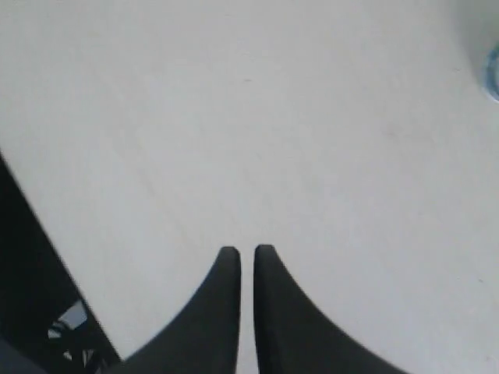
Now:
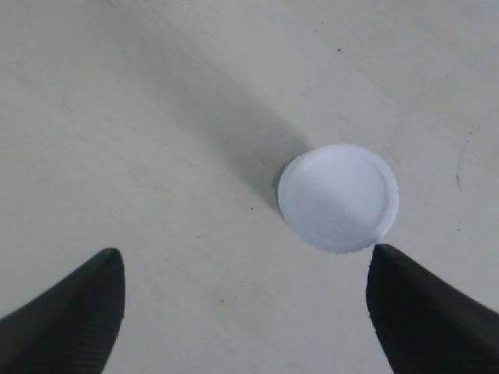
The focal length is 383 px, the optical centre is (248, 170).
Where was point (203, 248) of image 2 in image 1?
[394, 89]
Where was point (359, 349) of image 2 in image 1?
[487, 213]
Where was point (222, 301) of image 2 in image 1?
[392, 136]
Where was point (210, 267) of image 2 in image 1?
[394, 106]
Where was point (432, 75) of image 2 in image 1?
out of view
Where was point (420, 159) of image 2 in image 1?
out of view
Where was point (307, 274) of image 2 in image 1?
[473, 140]
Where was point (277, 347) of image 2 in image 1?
[421, 187]
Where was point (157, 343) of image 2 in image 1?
[327, 149]
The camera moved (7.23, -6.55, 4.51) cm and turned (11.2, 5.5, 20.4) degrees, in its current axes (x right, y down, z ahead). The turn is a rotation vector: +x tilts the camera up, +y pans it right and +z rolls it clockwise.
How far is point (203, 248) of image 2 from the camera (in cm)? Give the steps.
Match in image 1: (394, 89)
Lens distortion: small
Without the rotation = (394, 89) rotated by (-11.2, -5.5, -20.4) degrees = (328, 128)
Parallax in x = 328 - 203 = 125 px
Pixels from centre = 328 - 248 = 80 px
Depth = (focal length * move right - pixels from centre * move ahead) / parallax = (383 * 7.23 - 80 * 4.51) / 125 = (2769.09 - 360.8) / 125 = 2408.29 / 125 = 19.3 cm
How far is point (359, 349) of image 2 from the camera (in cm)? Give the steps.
Match in image 1: (487, 213)
Lens distortion: small
Without the rotation = (487, 213) rotated by (-11.2, -5.5, -20.4) degrees = (456, 207)
Parallax in y = 207 - 349 = -142 px
Pixels from centre = 207 - 170 = 37 px
Depth = (focal length * move down - pixels from centre * move ahead) / parallax = (383 * (-6.55) - 37 * 4.51) / (-142) = (-2508.65 - 166.87) / (-142) = -2675.52 / (-142) = 18.8 cm
